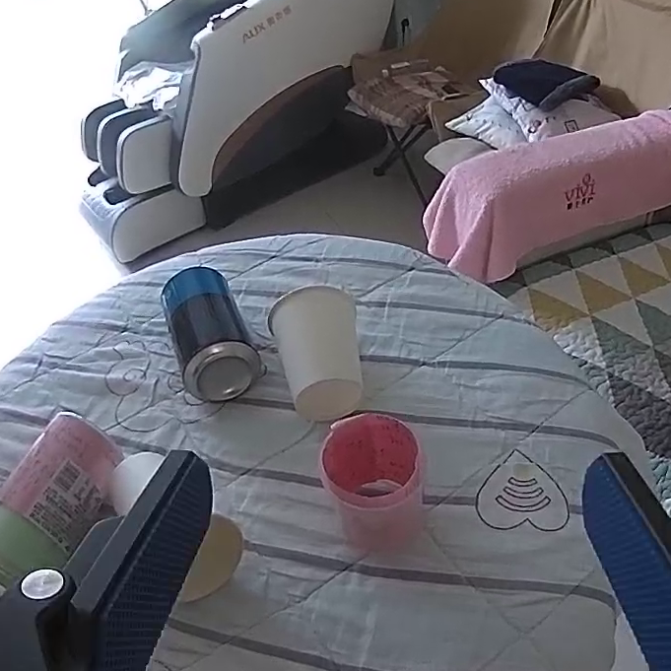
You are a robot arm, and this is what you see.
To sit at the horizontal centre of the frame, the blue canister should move right.
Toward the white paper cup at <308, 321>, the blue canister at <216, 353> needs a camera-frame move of 7.1 cm to the right, 2.4 cm up and 1.2 cm forward.
